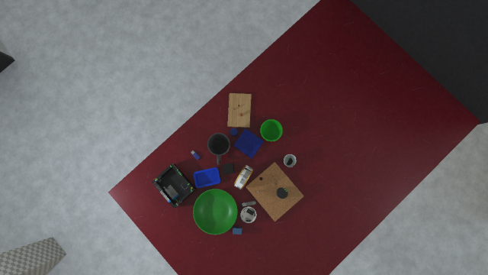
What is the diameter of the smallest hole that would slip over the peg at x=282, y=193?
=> 0.038 m
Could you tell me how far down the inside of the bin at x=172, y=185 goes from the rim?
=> 0.034 m
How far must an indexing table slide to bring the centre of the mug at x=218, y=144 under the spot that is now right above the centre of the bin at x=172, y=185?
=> 0.221 m
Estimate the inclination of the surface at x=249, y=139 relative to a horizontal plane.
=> 2 degrees
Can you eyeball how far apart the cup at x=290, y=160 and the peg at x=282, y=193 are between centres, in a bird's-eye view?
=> 0.119 m
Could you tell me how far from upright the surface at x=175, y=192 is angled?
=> 90 degrees
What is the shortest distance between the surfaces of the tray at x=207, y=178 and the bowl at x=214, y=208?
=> 0.021 m
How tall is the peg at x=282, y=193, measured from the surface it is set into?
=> 0.032 m
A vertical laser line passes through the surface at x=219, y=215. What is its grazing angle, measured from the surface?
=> 90 degrees
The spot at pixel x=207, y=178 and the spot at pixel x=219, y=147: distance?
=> 0.124 m
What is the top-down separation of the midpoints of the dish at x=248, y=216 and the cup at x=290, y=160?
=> 0.244 m
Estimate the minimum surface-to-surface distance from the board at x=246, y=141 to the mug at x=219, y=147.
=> 0.012 m
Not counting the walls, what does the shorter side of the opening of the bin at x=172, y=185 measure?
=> 0.081 m
